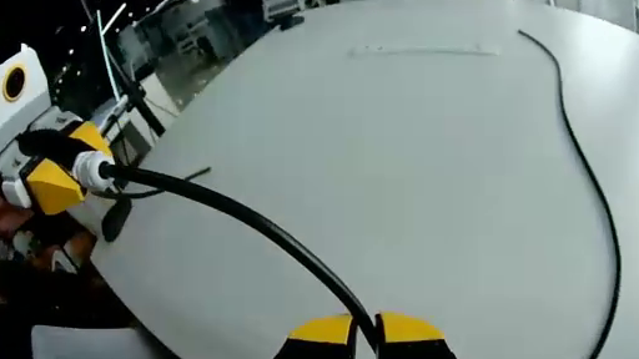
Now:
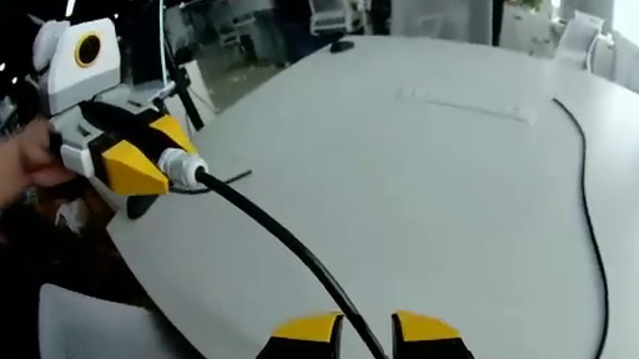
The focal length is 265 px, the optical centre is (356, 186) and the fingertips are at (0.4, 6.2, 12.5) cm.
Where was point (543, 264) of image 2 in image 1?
[535, 203]
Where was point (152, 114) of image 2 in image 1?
[75, 124]
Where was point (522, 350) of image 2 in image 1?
[530, 307]
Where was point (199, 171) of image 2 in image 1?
[103, 166]
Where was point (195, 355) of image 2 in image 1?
out of view
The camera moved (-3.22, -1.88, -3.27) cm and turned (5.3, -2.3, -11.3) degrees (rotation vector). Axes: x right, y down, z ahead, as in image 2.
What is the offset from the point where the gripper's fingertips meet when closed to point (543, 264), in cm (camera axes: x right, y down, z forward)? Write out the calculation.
In image 1: (535, 203)
Lens distortion: too large to triangulate
Depth ≈ 23.8 cm
Right of the camera ≈ 21.4 cm
Down from the camera ≈ 9.0 cm
Offset = (right, down, depth) - fingertips = (21.4, 9.0, 23.8) - (0.4, 6.2, 12.5) = (21.0, 2.8, 11.3) cm
Between the fingers? no
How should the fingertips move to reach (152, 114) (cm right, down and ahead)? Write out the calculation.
In image 1: (75, 124)
Lens distortion: too large to triangulate
Depth ≈ 13.8 cm
Right of the camera ≈ -14.1 cm
Down from the camera ≈ -5.0 cm
Offset = (right, down, depth) - fingertips = (-14.1, -5.0, 13.8) - (0.4, 6.2, 12.5) = (-14.5, -11.2, 1.3) cm
Between the fingers? no
